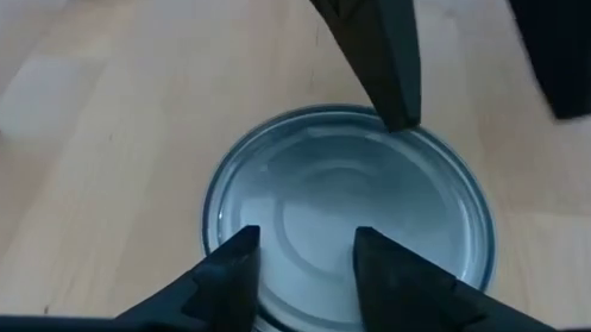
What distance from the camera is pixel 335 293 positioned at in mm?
94

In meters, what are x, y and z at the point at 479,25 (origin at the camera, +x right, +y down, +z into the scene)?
(0.080, -0.061, 0.175)

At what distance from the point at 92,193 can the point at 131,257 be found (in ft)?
0.099

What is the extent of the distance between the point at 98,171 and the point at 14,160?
0.035 meters

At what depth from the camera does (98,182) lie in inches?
5.30

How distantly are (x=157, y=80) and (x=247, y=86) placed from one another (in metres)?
0.039

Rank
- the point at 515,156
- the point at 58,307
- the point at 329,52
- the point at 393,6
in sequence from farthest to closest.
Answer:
the point at 329,52 > the point at 515,156 > the point at 58,307 > the point at 393,6

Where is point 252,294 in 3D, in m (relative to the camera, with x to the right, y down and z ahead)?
(-0.009, 0.028, 0.082)

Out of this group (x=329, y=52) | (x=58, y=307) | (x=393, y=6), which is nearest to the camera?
(x=393, y=6)

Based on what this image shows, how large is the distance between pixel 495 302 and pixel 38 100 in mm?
175

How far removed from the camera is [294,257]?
3.83 inches

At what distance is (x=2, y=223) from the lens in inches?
4.97

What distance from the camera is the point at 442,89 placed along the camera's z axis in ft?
0.512

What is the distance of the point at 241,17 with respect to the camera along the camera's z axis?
180 mm

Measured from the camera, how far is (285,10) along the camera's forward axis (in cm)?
18.2

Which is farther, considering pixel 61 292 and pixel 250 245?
pixel 61 292

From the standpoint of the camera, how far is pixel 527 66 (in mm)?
162

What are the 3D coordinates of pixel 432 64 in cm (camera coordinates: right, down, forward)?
(5.6, -4.1, 16.3)

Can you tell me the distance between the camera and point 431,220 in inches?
4.07

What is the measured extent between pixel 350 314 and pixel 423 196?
3.8cm

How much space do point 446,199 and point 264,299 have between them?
0.184 feet

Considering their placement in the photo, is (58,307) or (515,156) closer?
(58,307)

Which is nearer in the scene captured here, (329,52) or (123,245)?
(123,245)
